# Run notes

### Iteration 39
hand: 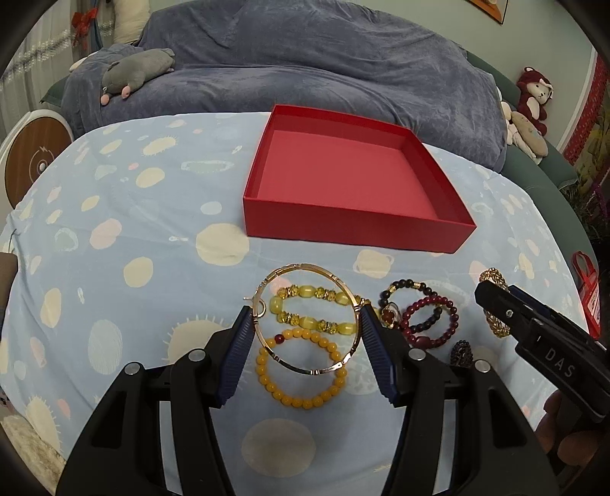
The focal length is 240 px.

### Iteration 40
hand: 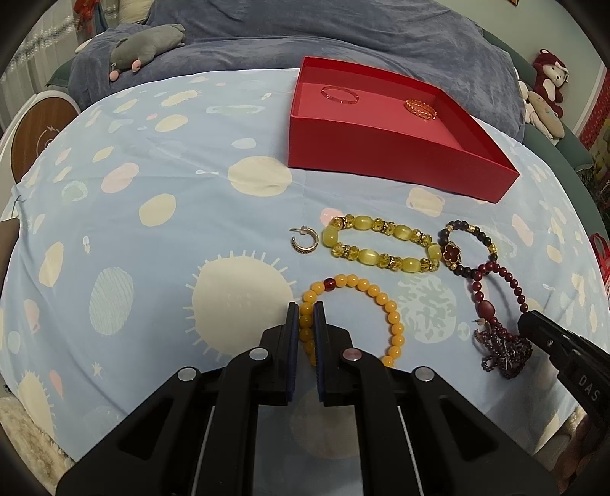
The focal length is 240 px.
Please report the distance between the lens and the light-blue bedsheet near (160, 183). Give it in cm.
approximately 17.1 cm

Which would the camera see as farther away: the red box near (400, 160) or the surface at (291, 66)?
the surface at (291, 66)

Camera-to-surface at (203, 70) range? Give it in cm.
approximately 60.8 cm

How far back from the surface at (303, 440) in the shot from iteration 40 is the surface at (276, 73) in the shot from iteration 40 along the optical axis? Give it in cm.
approximately 24.3 cm

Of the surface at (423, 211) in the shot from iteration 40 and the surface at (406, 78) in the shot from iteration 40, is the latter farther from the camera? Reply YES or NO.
YES

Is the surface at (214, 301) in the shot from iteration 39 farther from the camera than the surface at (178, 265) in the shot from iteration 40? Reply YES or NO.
YES

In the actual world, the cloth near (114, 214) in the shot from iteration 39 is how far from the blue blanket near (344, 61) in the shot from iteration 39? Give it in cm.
approximately 118.6 cm

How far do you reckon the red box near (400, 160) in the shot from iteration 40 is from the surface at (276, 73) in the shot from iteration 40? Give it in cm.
approximately 31.6 cm

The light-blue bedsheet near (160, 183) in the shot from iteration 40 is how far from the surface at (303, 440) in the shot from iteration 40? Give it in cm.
approximately 21.5 cm

